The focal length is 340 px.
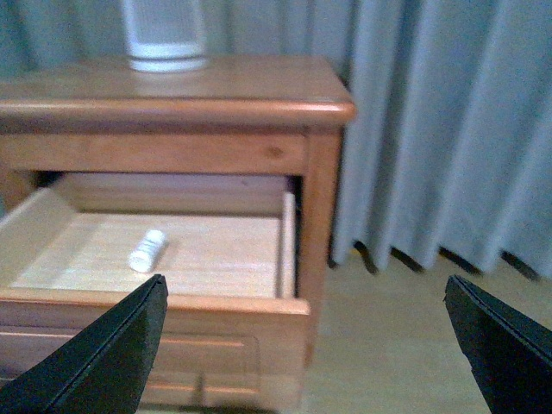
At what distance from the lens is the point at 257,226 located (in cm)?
51.4

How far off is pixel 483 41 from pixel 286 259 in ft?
1.882

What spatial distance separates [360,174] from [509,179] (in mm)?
318

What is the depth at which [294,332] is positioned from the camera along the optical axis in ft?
0.966

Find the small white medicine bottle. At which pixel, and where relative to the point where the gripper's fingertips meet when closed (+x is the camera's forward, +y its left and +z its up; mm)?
(147,250), offset (344, 174, -29)

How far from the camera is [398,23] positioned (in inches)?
24.85

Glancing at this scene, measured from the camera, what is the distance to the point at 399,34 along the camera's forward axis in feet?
2.115

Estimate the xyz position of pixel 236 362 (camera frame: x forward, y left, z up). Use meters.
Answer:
(0.321, 0.037, -0.142)

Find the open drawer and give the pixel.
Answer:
(173, 302)

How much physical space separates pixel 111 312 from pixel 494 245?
91.6 cm

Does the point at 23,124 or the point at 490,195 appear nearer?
the point at 23,124

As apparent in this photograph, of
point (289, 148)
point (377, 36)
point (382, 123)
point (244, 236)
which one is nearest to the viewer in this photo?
point (289, 148)

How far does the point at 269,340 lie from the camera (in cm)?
30.1

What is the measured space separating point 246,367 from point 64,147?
360 mm

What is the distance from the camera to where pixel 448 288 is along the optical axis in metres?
0.101

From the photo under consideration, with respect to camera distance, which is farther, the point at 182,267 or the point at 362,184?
the point at 362,184

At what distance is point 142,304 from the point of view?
0.278 ft

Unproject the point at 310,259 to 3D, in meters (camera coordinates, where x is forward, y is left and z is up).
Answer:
(0.493, -0.050, -0.069)

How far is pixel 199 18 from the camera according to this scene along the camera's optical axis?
1.895 feet
